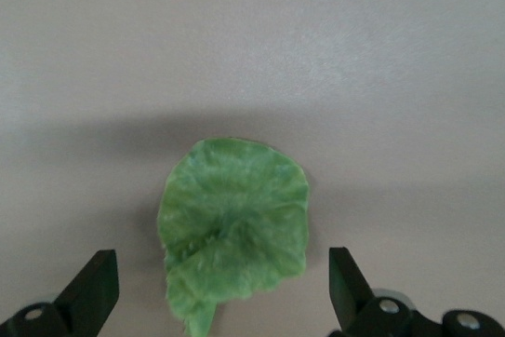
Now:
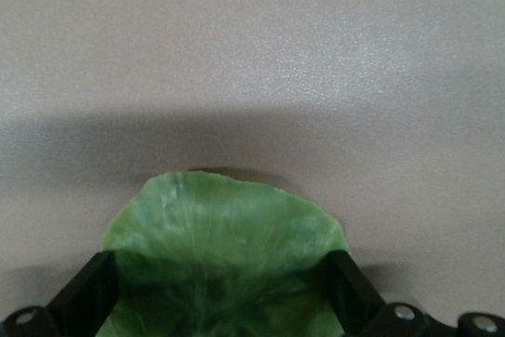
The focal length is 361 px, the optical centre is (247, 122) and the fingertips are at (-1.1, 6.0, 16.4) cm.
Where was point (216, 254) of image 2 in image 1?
[233, 179]
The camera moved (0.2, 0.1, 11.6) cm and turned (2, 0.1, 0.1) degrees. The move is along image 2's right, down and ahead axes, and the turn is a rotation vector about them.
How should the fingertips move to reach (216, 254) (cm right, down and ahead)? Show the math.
Match in image 1: (233, 179)
Lens distortion: small
Without the rotation = (233, 179) rotated by (-2, -0.1, -0.1) degrees = (232, 192)
Shift in y = 192 - 254 = -62 px
Pixels from centre = 192 - 122 = 70 px
Depth = (focal length * move down - pixels from centre * move ahead) / shift = (361 * 0.1 - 70 * 11.6) / (-62) = (36.1 - 812) / (-62) = -775.9 / (-62) = 12.5 cm
Right of the camera = (x - centre x) * depth / focal length = (216 - 247) * 12.5 / 361 = -1.1 cm
Down from the camera = (y - centre y) * depth / focal length = (254 - 122) * 12.5 / 361 = 4.6 cm
Offset = (right, down, depth) - fingertips = (-1.1, 4.6, 12.5) - (-1.1, 6.0, 16.4) = (0.0, -1.4, -3.9) cm
If I closed now, would that point be between the fingertips? no
